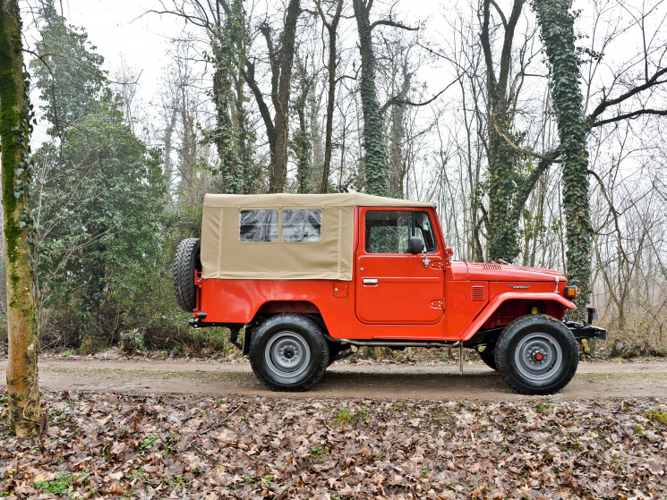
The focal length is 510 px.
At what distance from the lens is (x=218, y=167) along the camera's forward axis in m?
14.1

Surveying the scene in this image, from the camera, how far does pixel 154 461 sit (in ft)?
17.1

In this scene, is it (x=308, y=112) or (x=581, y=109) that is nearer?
(x=581, y=109)

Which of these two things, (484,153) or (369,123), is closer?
(369,123)

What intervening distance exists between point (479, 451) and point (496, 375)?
9.89ft

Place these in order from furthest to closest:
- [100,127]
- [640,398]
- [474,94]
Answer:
[474,94], [100,127], [640,398]

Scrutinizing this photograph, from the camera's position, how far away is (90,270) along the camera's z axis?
46.0 ft

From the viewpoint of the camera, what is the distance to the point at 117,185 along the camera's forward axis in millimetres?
14145

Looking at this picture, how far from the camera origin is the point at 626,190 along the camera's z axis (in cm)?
1955

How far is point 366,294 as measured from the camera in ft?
22.9

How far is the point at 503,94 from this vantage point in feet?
49.0

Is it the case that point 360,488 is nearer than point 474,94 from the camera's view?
Yes

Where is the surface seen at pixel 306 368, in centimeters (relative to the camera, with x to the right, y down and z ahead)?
(-37, 163, 702)

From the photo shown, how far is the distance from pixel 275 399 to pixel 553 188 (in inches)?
646

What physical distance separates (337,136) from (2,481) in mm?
15980

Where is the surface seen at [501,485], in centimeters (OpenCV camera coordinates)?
(163, 229, 497)

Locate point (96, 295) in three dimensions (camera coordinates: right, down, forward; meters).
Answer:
(-6.53, 1.26, 13.90)

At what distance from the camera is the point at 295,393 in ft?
23.0

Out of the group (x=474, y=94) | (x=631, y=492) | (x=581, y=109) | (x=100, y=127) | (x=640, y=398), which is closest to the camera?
(x=631, y=492)

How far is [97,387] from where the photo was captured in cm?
736

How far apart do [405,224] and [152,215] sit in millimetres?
10083

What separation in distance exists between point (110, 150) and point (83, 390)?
932cm

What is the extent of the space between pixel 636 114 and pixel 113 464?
12787 millimetres
